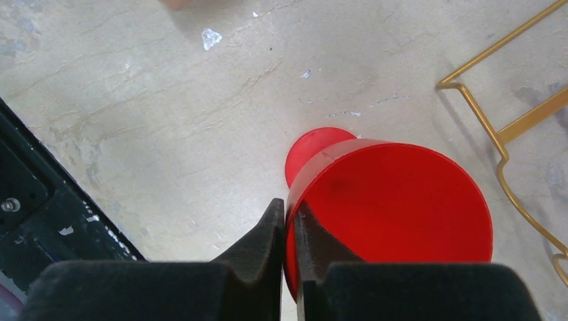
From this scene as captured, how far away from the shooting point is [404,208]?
15.9 centimetres

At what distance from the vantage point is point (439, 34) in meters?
0.270

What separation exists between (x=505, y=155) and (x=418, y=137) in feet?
0.224

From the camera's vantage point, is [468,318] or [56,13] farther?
[56,13]

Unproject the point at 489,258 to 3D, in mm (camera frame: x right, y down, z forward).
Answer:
(83, 40, 128)

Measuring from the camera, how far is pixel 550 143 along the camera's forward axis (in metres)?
0.283

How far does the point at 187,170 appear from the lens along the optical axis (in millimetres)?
298

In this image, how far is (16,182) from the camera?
0.964 ft

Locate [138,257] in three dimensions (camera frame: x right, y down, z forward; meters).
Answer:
(-0.140, 0.094, 0.315)

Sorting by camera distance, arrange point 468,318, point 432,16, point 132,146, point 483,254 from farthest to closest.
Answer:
point 132,146, point 432,16, point 483,254, point 468,318

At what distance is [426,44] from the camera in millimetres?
271

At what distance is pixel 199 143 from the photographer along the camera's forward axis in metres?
0.293

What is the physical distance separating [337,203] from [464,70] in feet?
0.614

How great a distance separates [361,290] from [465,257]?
0.130 meters

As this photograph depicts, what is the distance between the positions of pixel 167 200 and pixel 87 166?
0.079m

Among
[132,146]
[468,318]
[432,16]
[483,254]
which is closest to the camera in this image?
[468,318]

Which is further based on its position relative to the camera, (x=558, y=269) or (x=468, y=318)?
(x=558, y=269)

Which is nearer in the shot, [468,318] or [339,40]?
[468,318]

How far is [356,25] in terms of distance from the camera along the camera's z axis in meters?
0.271

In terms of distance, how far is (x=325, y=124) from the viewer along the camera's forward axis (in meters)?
0.286

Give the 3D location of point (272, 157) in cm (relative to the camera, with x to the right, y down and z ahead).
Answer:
(-1.0, -0.3, 29.3)

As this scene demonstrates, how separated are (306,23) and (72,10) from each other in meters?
0.194

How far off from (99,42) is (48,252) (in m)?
0.202
